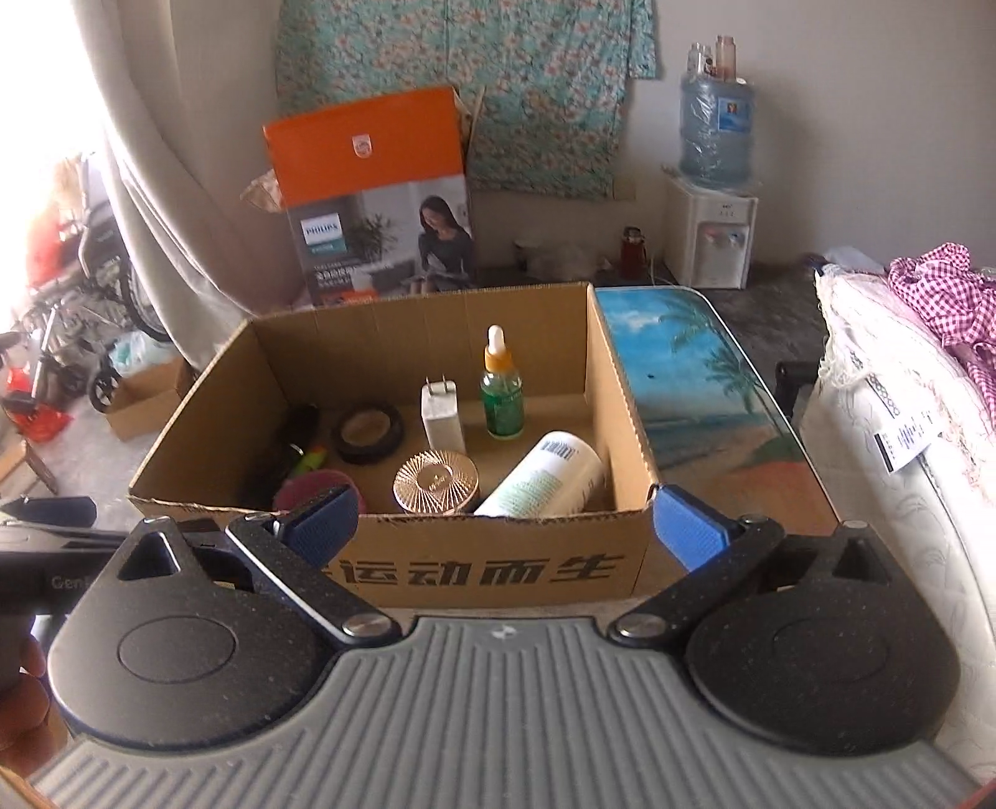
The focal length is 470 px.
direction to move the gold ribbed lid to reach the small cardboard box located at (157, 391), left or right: left
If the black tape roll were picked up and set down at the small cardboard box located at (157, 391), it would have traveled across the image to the left.
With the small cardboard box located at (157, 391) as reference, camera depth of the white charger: closer.
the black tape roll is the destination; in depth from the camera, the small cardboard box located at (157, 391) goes closer
